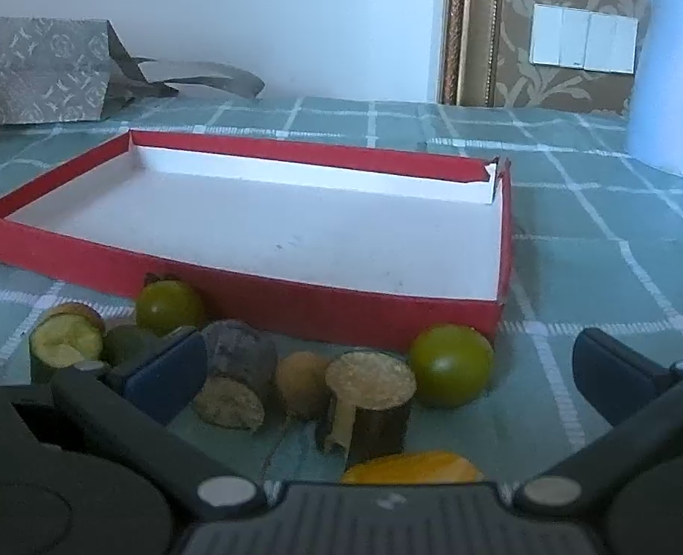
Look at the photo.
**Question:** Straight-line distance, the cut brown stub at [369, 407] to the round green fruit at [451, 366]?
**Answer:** Estimated: 46 mm.

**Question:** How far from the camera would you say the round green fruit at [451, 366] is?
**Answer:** The depth is 218 mm.

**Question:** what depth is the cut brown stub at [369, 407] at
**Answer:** 188 mm or so.

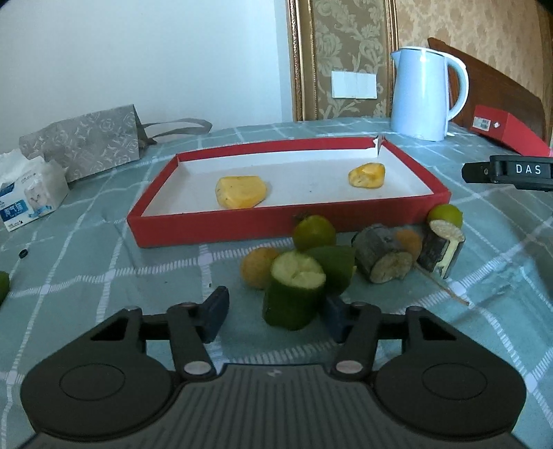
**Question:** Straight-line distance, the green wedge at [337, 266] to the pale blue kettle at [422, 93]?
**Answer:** Estimated: 564 mm.

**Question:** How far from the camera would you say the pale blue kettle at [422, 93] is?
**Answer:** The depth is 479 mm.

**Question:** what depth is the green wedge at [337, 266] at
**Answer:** 160 mm or so.

